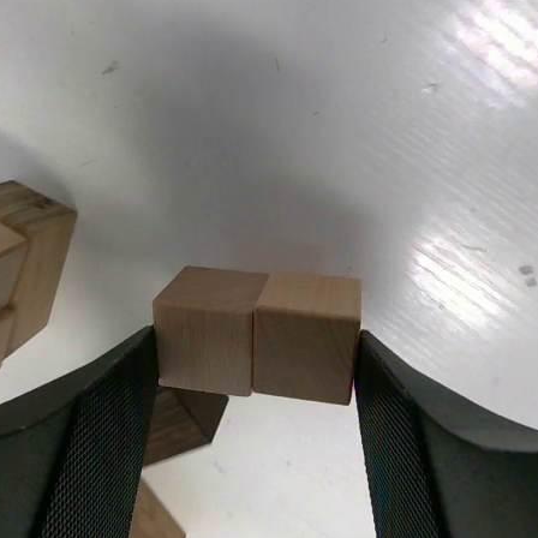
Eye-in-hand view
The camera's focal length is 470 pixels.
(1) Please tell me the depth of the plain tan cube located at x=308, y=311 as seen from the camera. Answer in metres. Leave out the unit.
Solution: 0.132
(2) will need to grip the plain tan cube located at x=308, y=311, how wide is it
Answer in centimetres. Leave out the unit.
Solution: 2.9
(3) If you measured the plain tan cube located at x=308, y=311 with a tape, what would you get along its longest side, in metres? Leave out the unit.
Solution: 0.041
